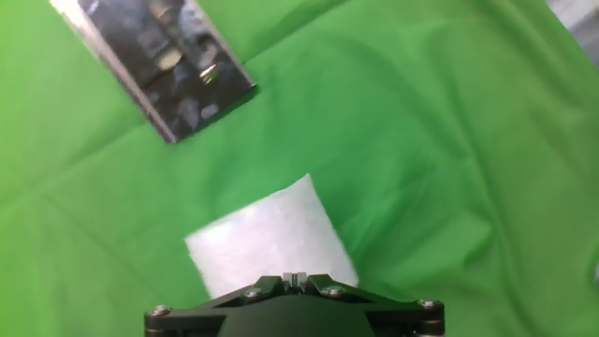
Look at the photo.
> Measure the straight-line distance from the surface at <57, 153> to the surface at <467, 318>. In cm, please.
42.2 cm
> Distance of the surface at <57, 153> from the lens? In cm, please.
Somewhere near 40.3 cm.
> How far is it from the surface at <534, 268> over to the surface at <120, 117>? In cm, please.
Somewhere around 42.1 cm.
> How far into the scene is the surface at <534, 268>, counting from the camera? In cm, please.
About 40.8 cm.
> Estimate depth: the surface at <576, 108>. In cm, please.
Maybe 39.9 cm.
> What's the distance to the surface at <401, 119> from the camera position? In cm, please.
Roughly 40.2 cm from the viewpoint.
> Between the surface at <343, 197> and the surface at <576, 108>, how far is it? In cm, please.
It comes to 23.3 cm.
